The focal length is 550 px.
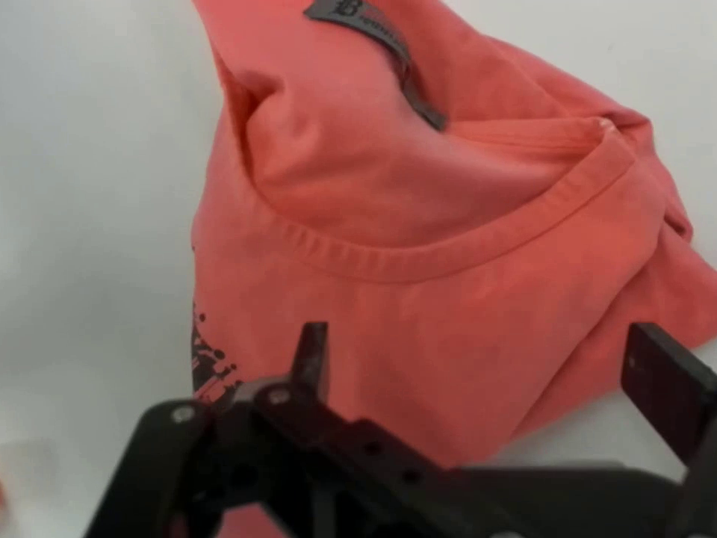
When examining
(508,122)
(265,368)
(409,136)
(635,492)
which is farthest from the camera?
(265,368)

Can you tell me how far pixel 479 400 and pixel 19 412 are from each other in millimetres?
314

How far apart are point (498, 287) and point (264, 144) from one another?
0.311 feet

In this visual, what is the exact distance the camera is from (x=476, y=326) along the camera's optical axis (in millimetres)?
192

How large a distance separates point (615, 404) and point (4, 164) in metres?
0.343

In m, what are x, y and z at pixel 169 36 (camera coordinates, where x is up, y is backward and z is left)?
(0.110, -0.262, 0.090)

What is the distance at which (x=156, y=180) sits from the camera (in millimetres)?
285

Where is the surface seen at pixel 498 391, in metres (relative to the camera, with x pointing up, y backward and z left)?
(-0.045, -0.201, -0.052)

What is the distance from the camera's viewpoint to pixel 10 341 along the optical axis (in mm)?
347

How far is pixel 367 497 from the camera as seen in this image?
83 mm

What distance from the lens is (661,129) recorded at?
8.39 inches

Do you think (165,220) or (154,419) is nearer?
(154,419)

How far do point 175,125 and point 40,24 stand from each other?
87 millimetres

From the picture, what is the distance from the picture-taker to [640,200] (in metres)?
0.192

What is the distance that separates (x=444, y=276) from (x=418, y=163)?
4.0 cm

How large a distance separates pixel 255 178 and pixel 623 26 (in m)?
0.151

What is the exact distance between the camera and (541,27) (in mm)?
216

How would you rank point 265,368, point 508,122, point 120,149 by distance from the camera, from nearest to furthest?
point 508,122 → point 265,368 → point 120,149

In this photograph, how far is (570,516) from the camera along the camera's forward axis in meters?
0.084

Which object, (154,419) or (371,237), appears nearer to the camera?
(154,419)

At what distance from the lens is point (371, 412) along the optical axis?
20.7 centimetres

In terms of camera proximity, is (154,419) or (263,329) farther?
(263,329)

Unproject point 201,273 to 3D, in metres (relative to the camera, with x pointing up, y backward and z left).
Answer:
(-0.002, -0.214, 0.061)
